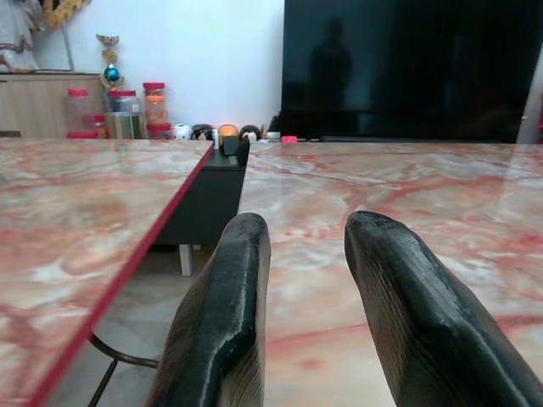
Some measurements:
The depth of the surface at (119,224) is 414 millimeters.
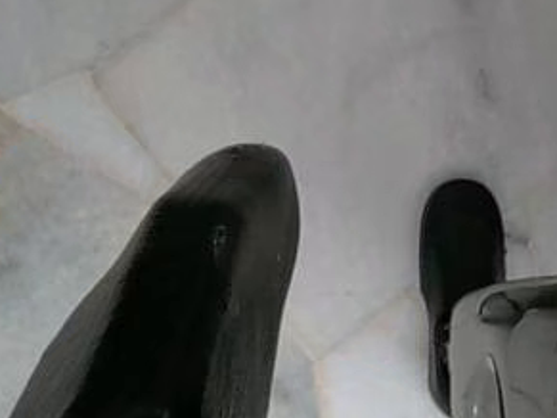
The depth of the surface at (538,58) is 655 millimeters.
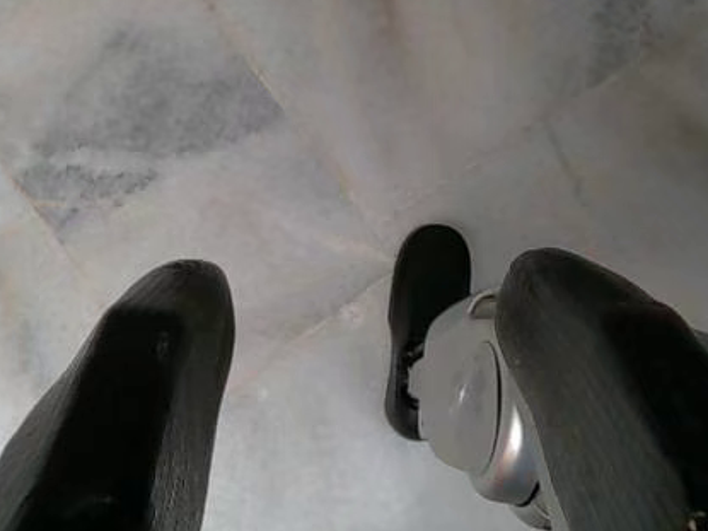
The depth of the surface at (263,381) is 657 millimeters.
